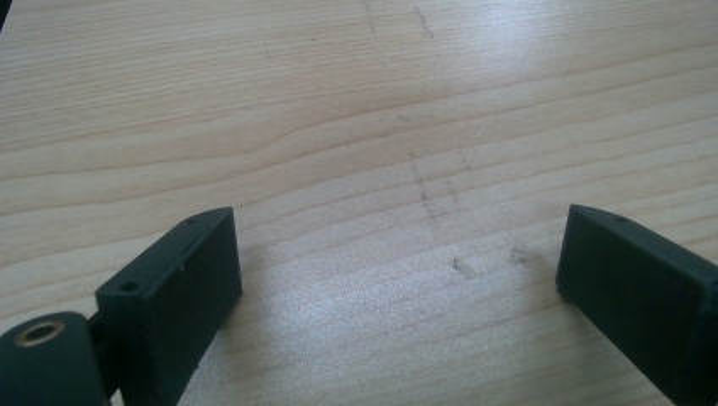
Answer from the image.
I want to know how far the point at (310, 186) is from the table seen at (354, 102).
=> 3.8 centimetres
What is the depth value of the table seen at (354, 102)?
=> 13.3 centimetres
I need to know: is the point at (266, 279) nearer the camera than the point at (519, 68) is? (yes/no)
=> yes
